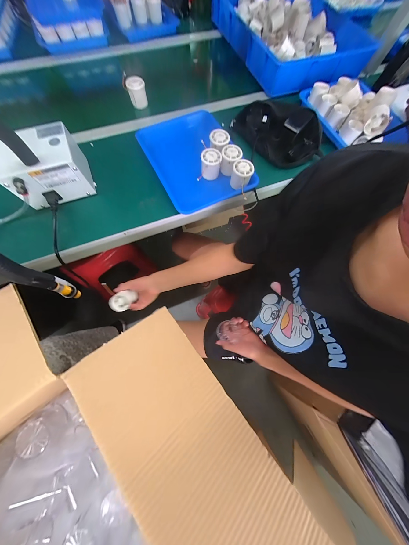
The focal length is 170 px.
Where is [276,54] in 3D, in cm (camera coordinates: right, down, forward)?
(24.0, -72.0, 57.3)

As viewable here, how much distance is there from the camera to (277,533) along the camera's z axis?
9.49 inches

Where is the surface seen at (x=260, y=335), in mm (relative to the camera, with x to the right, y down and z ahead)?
(142, 159, 436)

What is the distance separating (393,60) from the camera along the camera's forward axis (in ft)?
1.851

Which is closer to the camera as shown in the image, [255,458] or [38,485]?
[255,458]

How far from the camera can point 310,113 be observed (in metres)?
0.513

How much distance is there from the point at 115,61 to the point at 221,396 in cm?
131.1

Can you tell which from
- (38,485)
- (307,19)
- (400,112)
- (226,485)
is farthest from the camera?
(307,19)

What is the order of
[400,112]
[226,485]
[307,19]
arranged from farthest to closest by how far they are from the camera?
[307,19] > [400,112] > [226,485]

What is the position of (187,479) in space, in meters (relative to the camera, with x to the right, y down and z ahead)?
(-0.023, 0.285, 0.238)

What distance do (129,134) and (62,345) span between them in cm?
72.4

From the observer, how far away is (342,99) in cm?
53.3

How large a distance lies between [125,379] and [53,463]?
268 millimetres

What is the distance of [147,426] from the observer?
25.4cm

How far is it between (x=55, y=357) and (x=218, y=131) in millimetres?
851

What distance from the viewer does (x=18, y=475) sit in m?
0.322

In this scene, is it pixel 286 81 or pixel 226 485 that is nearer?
pixel 226 485

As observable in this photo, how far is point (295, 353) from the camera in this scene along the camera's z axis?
0.342m

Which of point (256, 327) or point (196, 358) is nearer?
point (196, 358)

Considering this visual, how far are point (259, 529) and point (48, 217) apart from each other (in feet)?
2.460

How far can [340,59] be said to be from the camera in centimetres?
58.6

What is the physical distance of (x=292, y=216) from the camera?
0.859ft

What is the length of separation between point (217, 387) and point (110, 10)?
4.582 ft
